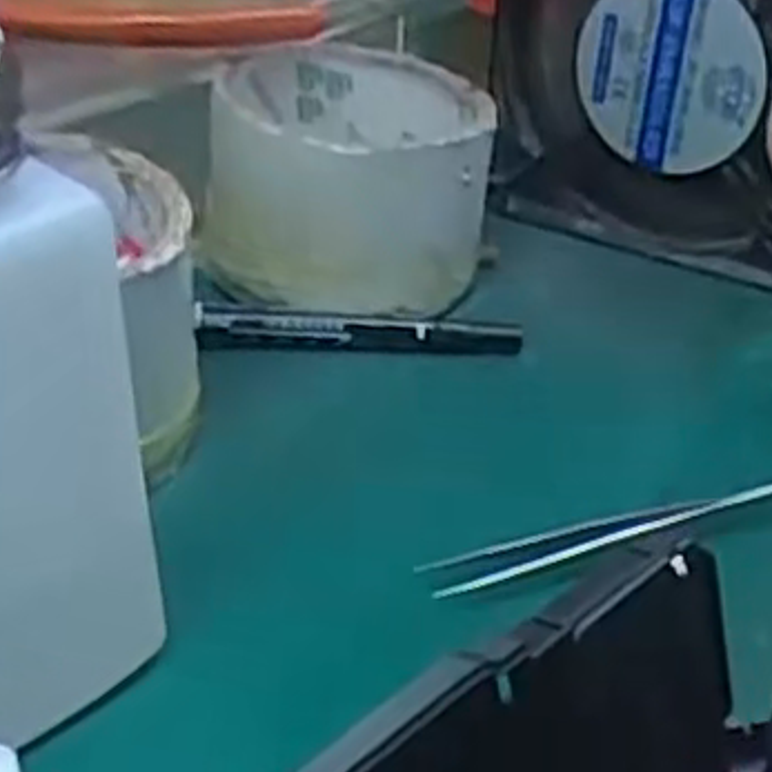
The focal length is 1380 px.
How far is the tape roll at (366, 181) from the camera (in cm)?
41.1
